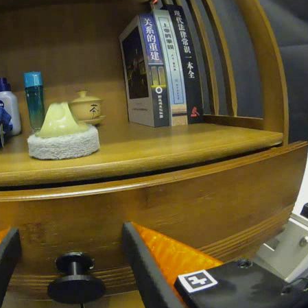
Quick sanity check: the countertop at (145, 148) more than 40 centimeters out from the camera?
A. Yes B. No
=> B
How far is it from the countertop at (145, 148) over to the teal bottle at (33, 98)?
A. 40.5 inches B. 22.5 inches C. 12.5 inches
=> C
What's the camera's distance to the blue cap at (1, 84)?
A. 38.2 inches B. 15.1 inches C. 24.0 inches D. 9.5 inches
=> B
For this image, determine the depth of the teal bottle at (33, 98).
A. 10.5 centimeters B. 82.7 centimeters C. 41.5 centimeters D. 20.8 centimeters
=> C
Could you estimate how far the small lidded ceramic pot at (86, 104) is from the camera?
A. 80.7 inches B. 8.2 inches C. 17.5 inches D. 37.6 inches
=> C
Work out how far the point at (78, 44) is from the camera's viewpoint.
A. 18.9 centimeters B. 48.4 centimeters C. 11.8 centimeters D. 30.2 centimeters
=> B
